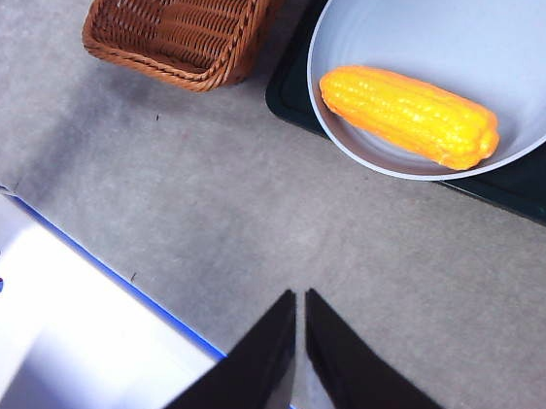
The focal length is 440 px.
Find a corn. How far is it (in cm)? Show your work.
Pixel: (414, 115)
Edges: (323, 77), (495, 149)
Span in pixels = √((495 - 323)² + (149 - 77)²) = 186 px
Actual span ≈ 13.1 cm
Distance = focal length × actual span / span in pixels = 440 × 13.1 / 186 = 31.0 cm
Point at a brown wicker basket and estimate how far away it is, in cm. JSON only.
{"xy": [187, 25], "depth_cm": 44.3}
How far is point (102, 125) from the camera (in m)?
0.476
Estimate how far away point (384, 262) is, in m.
0.316
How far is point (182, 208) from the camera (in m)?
0.404
